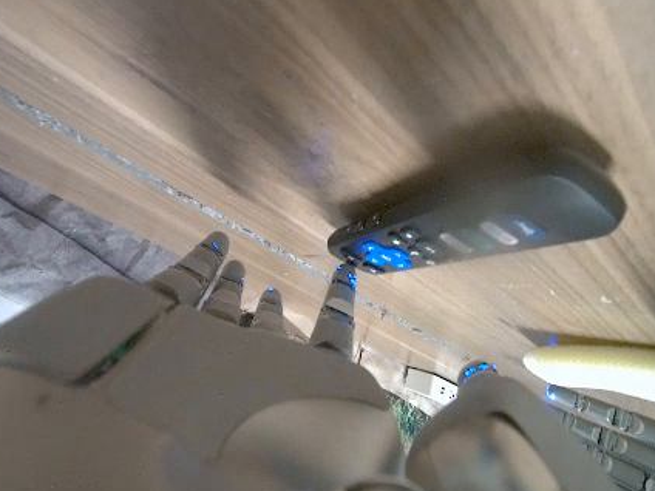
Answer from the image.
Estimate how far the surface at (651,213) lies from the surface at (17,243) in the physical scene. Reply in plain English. The distance of the surface at (17,243) from the surface at (651,213) is about 21.6 inches.
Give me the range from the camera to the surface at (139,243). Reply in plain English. The range from the camera to the surface at (139,243) is 18.6 inches.
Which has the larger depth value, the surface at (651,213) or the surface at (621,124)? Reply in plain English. When the surface at (651,213) and the surface at (621,124) are compared by camera distance, the farther is the surface at (651,213).
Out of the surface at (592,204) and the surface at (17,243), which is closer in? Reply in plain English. The nearer to the camera, of the surface at (592,204) and the surface at (17,243), is the surface at (592,204).
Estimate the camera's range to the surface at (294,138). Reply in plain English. Relative to the camera, the surface at (294,138) sits at a depth of 5.9 inches.
